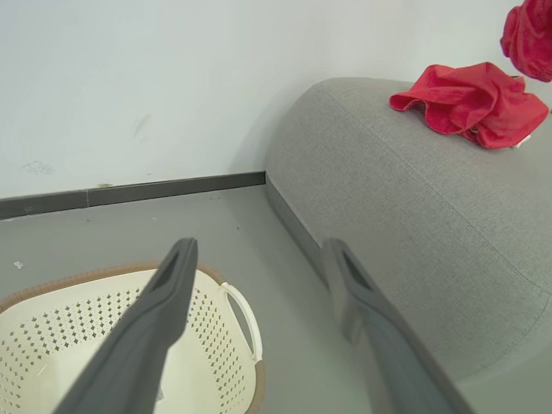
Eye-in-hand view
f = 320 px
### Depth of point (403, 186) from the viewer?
0.464 metres

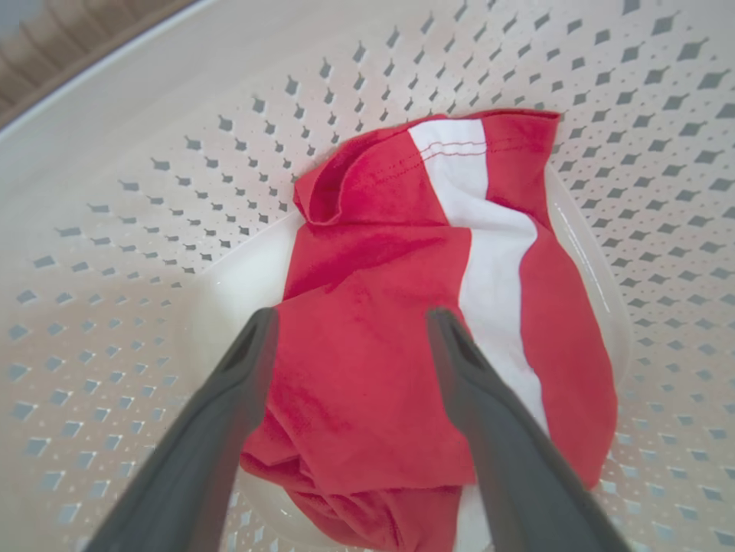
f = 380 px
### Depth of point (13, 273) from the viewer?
0.128 metres

